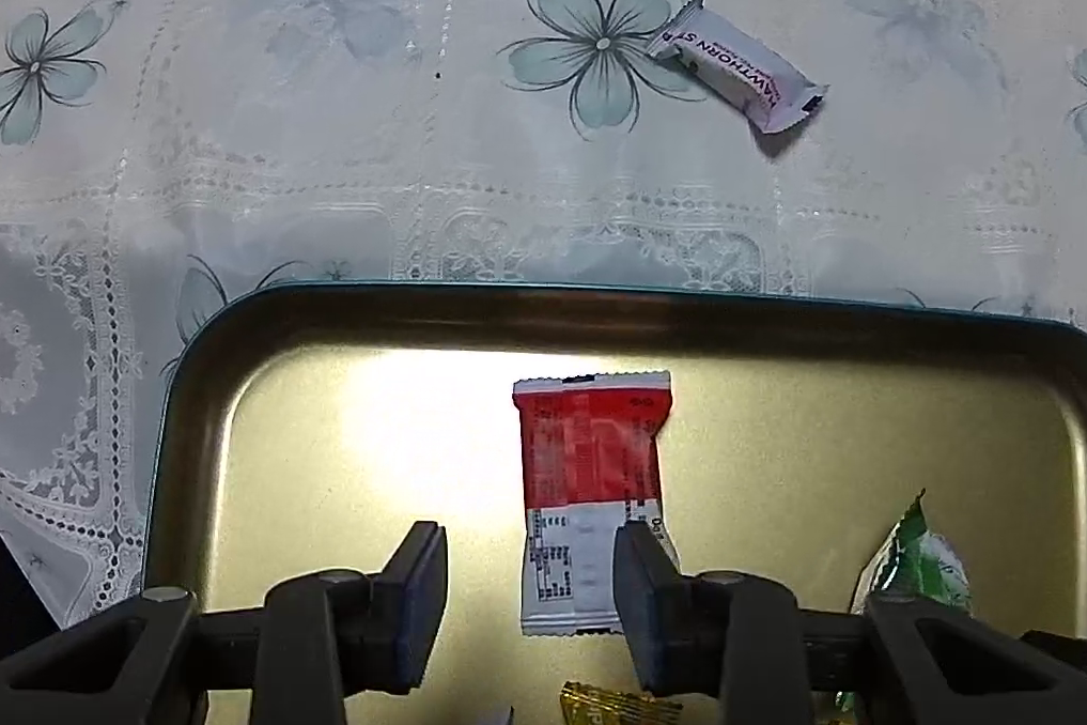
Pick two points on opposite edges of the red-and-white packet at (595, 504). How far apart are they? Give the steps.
Physical size ≈ 7.8 cm
Opposite edges: (591, 375), (600, 632)
Size in the image = √((600 − 591)² + (632 − 375)²) = 257 px
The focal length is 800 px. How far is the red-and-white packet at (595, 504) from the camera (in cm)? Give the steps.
Distance from the camera = focal length × physical size / size in the image = 800 × 7.8 / 257 = 24.3 cm
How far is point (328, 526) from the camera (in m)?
0.23
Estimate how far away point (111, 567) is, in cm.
27.2
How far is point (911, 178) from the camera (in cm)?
27.7
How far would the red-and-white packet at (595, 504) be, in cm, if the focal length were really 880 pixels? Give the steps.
Distance from the camera = focal length × physical size / size in the image = 880 × 7.8 / 257 = 26.7 cm
